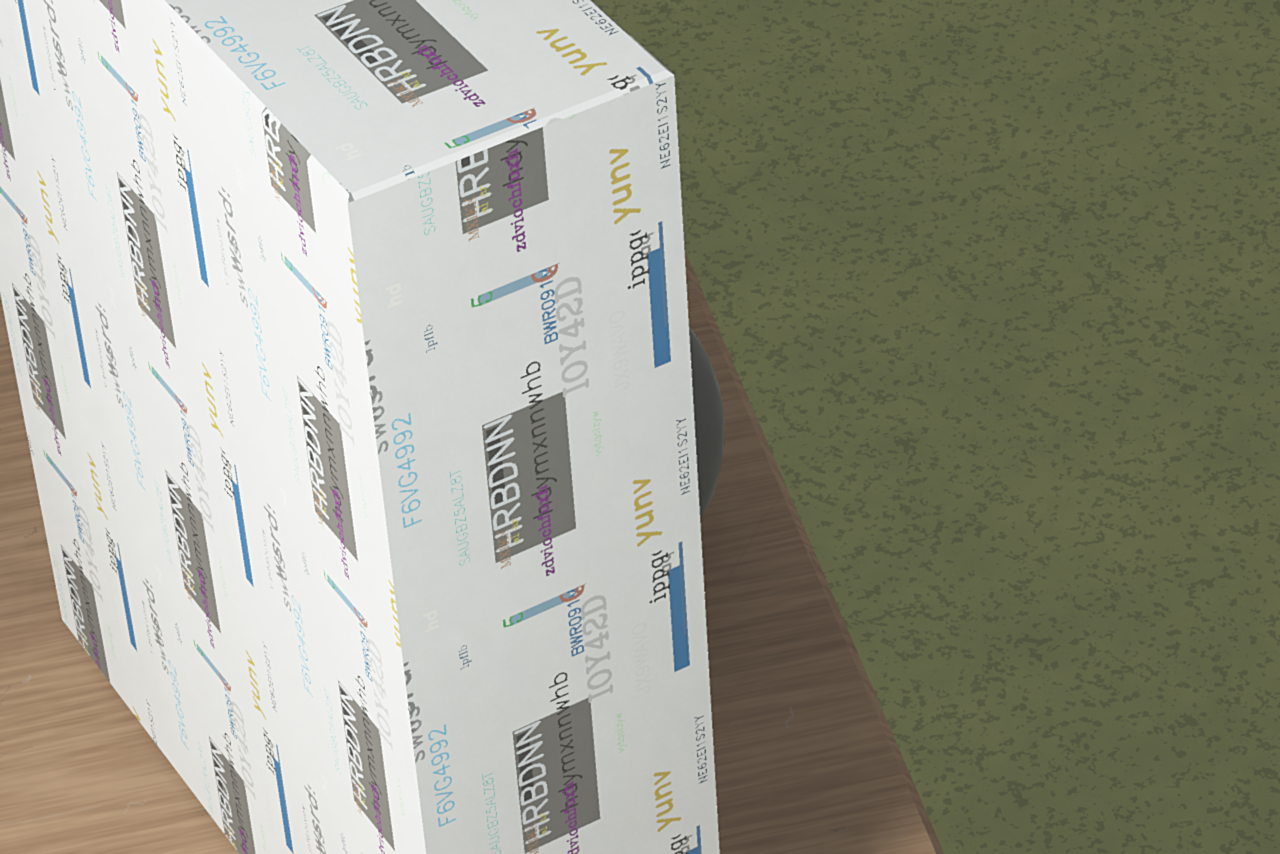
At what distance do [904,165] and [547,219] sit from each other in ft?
6.107

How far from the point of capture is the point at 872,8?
102.09 inches

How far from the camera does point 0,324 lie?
0.908 meters

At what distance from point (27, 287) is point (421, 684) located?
5.72 inches

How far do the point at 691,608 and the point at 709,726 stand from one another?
27 mm

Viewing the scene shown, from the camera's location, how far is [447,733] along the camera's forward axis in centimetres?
66.7

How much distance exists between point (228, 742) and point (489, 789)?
0.094 metres

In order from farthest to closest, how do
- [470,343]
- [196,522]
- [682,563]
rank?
[196,522] > [682,563] > [470,343]

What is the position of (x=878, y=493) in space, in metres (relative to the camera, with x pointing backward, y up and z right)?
(-2.248, -0.035, 0.126)

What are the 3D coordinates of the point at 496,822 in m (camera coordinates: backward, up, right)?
(-0.685, -0.063, -0.023)

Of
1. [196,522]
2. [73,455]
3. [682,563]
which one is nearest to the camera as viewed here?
[682,563]

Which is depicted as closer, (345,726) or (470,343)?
(470,343)

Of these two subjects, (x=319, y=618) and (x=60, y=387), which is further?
(x=60, y=387)

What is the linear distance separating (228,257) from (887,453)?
1.631 meters

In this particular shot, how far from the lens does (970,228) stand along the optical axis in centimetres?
241.9

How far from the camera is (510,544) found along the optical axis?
651 millimetres

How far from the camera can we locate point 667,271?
0.637 m

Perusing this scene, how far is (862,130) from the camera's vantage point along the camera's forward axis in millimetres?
2497

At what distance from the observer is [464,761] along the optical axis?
2.207 ft

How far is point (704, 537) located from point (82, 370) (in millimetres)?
147

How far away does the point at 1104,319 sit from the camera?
2.350m

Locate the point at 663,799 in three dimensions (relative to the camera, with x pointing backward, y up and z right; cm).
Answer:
(-70.3, -6.1, 0.4)

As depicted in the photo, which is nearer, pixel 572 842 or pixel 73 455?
pixel 572 842
